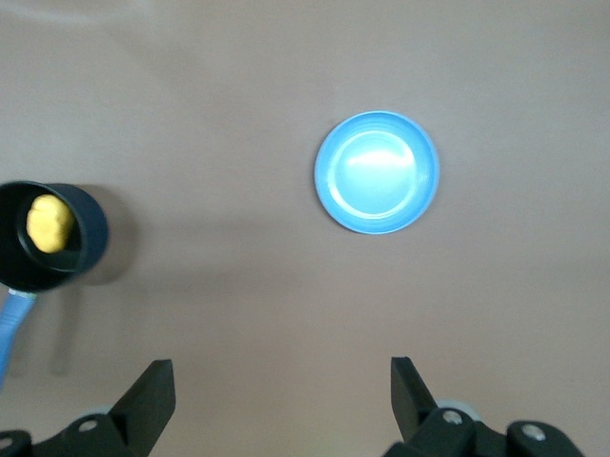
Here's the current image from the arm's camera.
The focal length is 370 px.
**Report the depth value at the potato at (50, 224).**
22.6 inches

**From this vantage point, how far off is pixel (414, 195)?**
23.9 inches

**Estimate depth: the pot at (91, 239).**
22.0 inches

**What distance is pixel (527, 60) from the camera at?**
23.2 inches

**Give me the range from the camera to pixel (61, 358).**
26.0 inches

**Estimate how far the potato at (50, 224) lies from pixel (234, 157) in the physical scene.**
12.0 inches

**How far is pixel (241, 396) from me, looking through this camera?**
26.4 inches

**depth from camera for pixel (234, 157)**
24.1 inches

